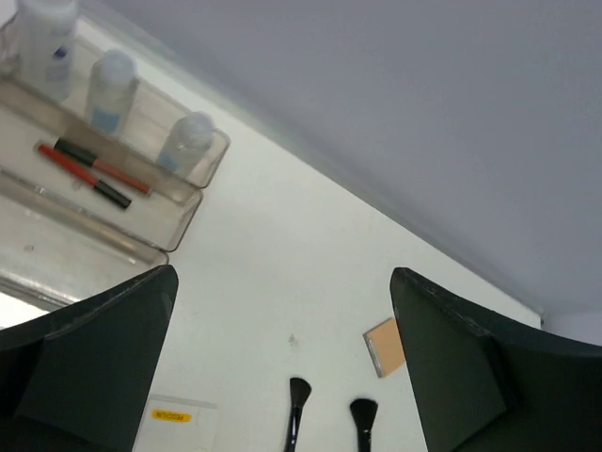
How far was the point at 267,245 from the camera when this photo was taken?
49.2cm

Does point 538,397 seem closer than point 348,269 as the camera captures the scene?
Yes

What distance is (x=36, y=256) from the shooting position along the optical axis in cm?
34.7

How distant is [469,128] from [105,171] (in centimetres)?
44.1

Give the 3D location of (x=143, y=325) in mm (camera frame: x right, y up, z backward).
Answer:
(-50, -30, -119)

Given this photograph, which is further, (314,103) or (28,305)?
(314,103)

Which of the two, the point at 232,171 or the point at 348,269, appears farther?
the point at 348,269

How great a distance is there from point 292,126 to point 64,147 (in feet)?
1.002

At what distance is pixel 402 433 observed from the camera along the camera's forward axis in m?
0.528

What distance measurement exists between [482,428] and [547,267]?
2.533ft

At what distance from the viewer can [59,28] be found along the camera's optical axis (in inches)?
12.01

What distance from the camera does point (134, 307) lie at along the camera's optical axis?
11.3 centimetres

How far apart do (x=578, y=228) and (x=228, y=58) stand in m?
0.593

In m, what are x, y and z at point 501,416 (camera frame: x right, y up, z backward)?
(0.040, -0.036, -0.071)

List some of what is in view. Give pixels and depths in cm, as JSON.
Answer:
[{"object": "smoky organizer tray", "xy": [179, 221], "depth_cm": 43.3}, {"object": "tabletop", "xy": [282, 245], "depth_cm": 50.4}, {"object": "tan square compact", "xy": [386, 347], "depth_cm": 54.3}]

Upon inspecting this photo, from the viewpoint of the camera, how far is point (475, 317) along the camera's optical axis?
3.56 inches

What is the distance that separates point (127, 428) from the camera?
109mm

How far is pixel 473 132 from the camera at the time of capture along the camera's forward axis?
0.474 meters
